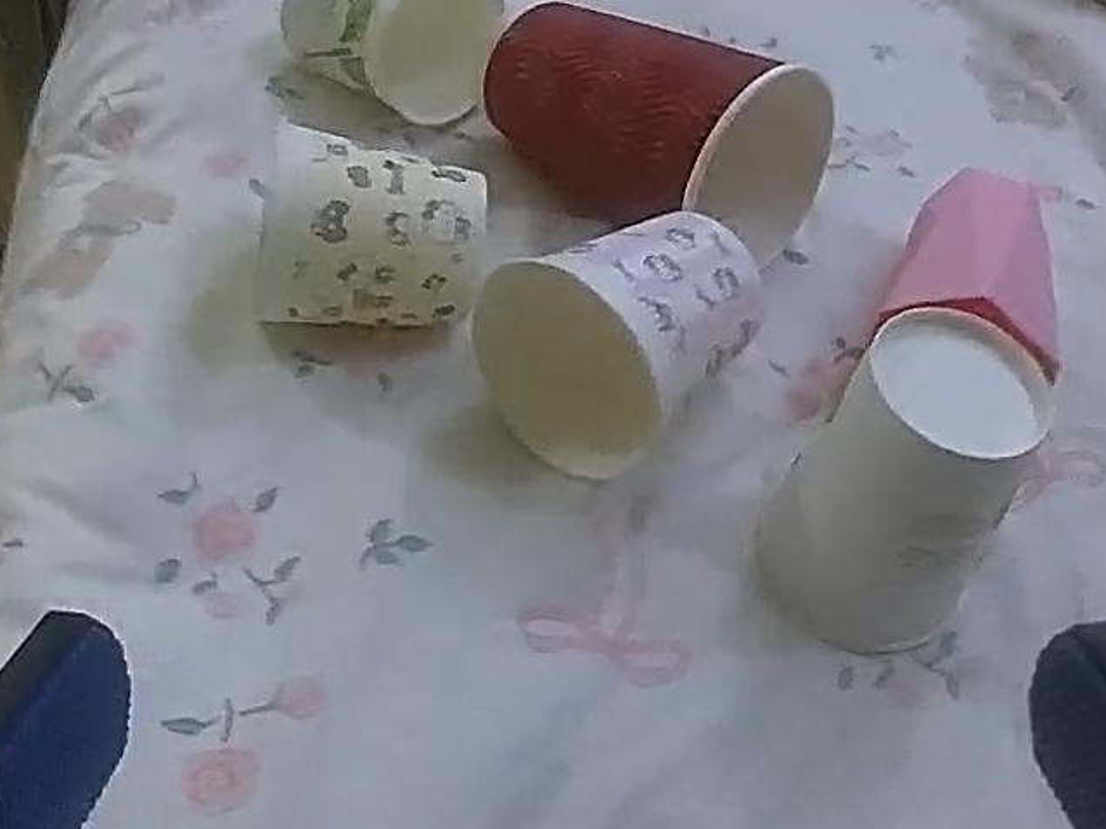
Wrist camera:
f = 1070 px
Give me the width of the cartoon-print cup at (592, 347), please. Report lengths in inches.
2.4 inches
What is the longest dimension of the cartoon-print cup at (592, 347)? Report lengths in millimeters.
88 millimeters
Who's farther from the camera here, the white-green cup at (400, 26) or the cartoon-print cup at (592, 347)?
the white-green cup
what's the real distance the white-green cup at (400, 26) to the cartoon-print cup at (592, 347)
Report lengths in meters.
0.188 meters
